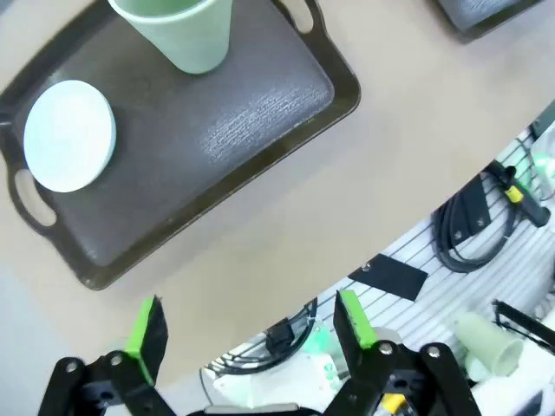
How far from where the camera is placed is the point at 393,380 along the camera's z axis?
9.3cm

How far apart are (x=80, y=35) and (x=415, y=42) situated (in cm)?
41.6

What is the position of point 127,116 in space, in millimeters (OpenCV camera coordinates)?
(-160, -109, 315)

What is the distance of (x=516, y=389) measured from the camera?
1.860 ft

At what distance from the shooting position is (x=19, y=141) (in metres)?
0.31

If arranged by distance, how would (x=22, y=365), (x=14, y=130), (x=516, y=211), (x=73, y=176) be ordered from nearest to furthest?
(x=73, y=176) < (x=14, y=130) < (x=22, y=365) < (x=516, y=211)

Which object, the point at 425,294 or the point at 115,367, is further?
the point at 425,294

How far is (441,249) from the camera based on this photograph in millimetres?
519

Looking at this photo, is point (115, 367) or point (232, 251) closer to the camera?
point (115, 367)

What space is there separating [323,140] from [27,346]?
525mm

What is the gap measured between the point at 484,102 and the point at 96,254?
545 mm

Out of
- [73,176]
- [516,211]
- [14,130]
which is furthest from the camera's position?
[516,211]

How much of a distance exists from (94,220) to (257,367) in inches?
13.76

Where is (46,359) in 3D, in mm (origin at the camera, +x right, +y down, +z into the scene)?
(-346, 223, 361)

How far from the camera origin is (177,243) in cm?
34.6

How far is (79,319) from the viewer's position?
35.2 centimetres

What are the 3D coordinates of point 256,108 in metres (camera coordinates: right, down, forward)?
(-0.016, -0.114, 0.326)

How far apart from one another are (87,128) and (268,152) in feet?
0.62

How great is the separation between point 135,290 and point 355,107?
12.91 inches

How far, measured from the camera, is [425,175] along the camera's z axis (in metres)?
0.36

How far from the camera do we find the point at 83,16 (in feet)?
0.89

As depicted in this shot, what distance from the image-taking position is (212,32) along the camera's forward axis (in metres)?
0.21
